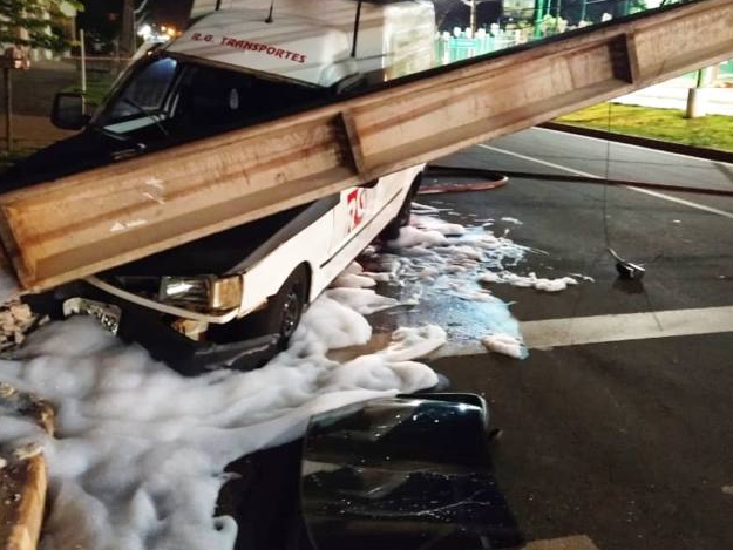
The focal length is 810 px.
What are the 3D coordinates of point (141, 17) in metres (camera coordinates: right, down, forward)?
(-20.03, -22.97, 71.80)

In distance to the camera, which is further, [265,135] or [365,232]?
[365,232]

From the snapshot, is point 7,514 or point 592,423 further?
point 592,423

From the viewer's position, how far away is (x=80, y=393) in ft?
14.6

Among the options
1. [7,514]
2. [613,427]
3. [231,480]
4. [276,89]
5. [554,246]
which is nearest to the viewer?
[7,514]

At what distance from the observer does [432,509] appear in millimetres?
3747

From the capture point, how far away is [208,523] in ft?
11.9

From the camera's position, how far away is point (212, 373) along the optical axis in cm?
488

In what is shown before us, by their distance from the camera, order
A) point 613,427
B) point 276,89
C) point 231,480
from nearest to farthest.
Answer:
point 231,480 → point 613,427 → point 276,89

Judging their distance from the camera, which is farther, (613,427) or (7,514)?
(613,427)

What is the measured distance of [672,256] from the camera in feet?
28.1

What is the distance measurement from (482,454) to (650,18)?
2.74 meters

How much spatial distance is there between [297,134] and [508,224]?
6001 millimetres

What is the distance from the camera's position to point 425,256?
8247 mm

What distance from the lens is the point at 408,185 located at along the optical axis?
332 inches

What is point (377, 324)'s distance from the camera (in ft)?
20.7

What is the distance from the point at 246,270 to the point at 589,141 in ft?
56.9

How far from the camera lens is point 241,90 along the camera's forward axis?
20.7ft

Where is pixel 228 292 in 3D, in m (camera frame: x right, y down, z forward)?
(-0.75, 0.09, 4.45)

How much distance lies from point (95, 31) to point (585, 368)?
57678 millimetres

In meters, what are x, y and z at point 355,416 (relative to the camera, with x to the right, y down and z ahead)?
(-0.06, 0.76, 4.44)

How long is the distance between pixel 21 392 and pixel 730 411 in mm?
4142

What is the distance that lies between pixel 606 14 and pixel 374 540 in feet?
193
